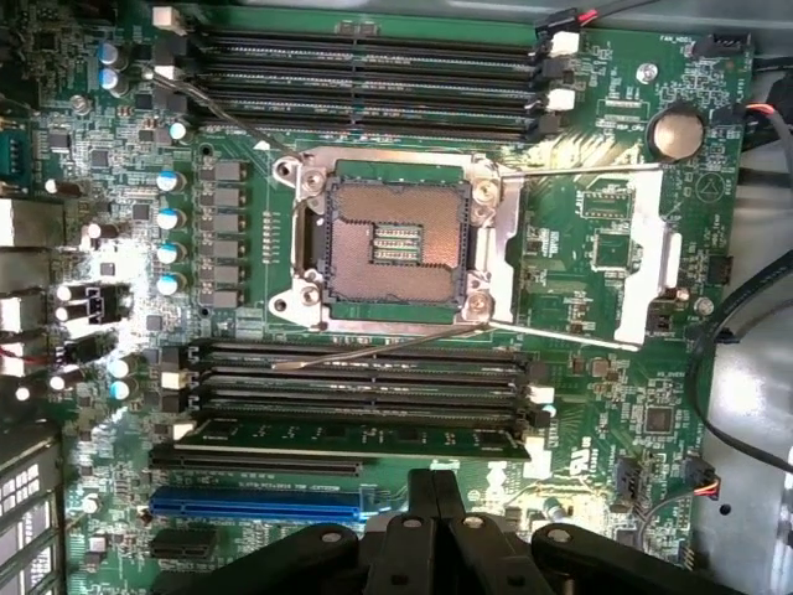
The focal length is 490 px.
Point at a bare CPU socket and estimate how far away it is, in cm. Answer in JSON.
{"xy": [394, 237], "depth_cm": 20.4}
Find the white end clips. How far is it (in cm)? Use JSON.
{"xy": [538, 394], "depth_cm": 19.6}
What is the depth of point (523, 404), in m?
0.206
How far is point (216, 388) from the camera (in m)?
0.207
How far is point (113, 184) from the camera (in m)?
0.200
